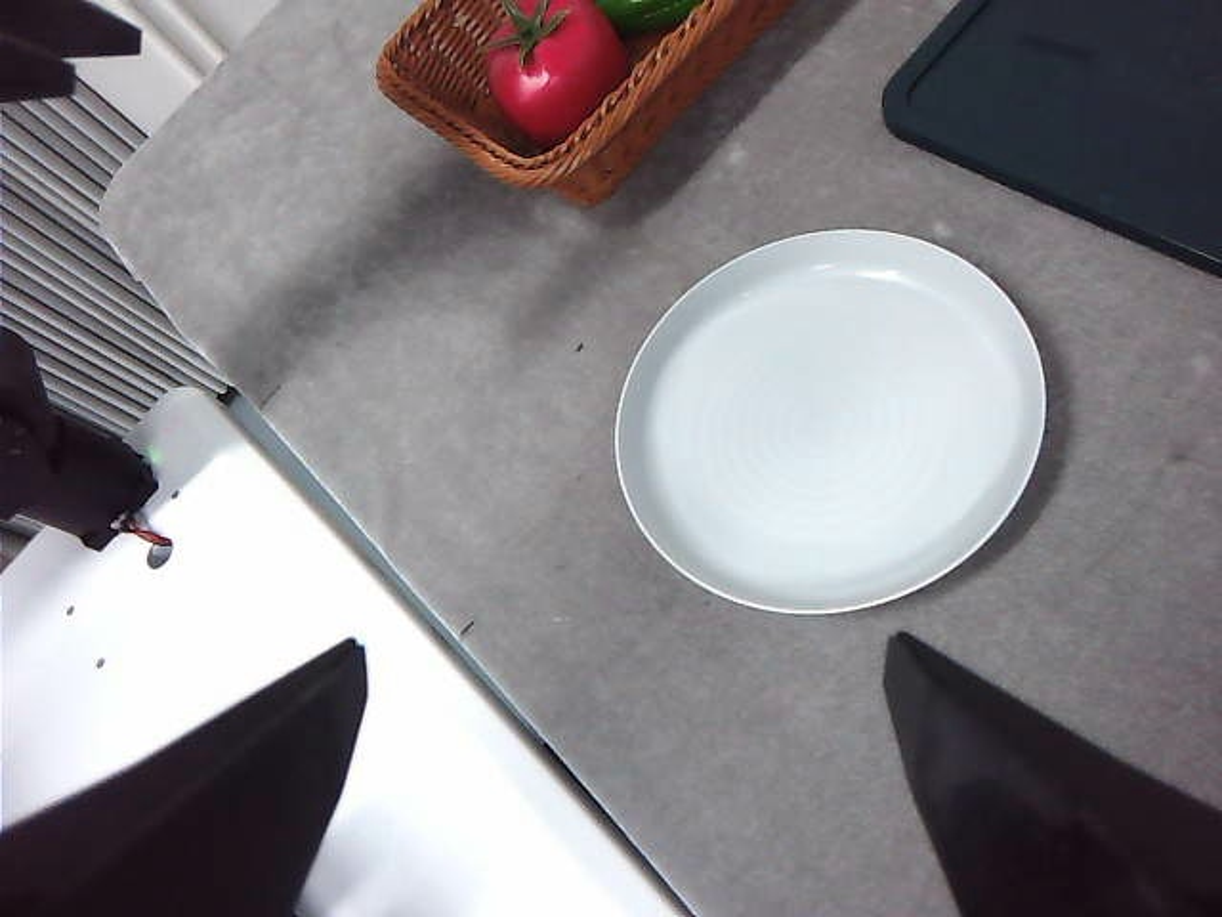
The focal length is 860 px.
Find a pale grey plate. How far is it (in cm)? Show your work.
Position in the image: (835, 419)
Edges: (619, 475), (1042, 369)
Span in pixels = √((1042 − 619)² + (475 − 369)²) = 436 px
Physical span ≈ 18.5 cm
Distance from the camera = focal length × physical span / span in pixels = 860 × 18.5 / 436 = 36.5 cm
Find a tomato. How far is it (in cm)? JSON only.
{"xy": [556, 69], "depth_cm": 45.2}
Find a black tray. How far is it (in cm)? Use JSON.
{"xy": [1070, 96], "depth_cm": 40.6}
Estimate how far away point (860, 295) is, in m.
0.407
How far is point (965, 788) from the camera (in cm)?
9.8
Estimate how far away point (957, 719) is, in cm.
9.9
